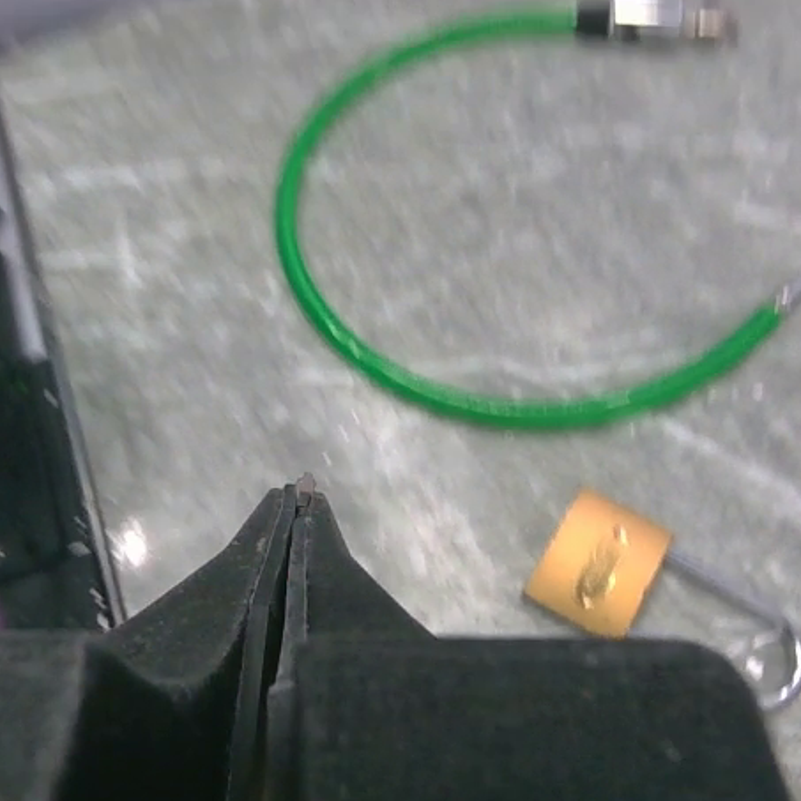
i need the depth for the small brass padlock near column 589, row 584 33.0 centimeters
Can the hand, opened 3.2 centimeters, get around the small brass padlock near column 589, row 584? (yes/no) no
